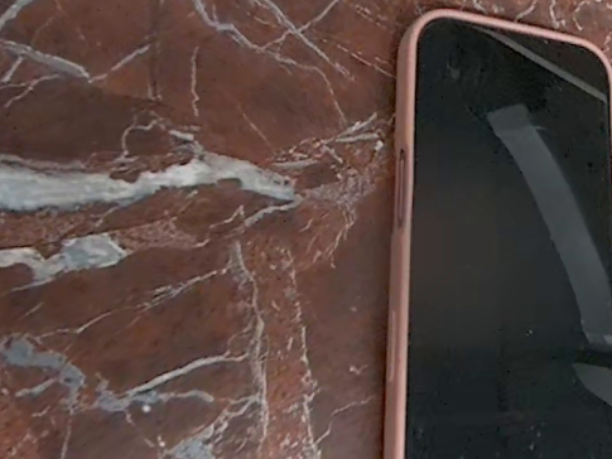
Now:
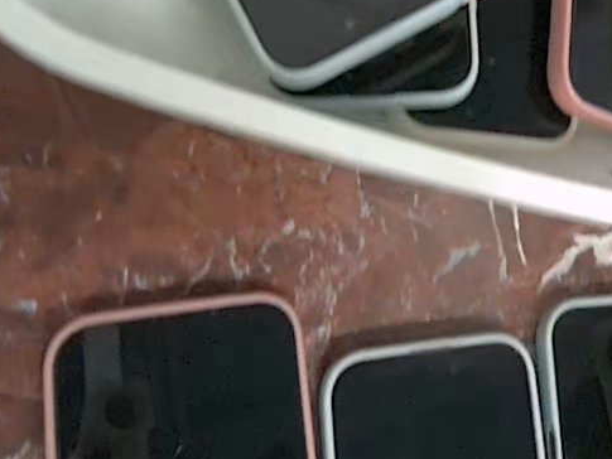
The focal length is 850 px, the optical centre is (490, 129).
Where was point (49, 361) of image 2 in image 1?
[410, 41]
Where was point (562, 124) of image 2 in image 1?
out of view
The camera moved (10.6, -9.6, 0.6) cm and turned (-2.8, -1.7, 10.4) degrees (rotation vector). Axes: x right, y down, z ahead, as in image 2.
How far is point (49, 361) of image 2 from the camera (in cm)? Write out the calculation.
Match in image 1: (410, 41)
Lens distortion: small, but non-square pixels can throw off triangulation
Estimated depth ≈ 24.3 cm
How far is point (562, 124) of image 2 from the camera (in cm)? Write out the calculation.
Match in image 1: out of view, so can't triangulate
Estimated depth ≈ 32.2 cm
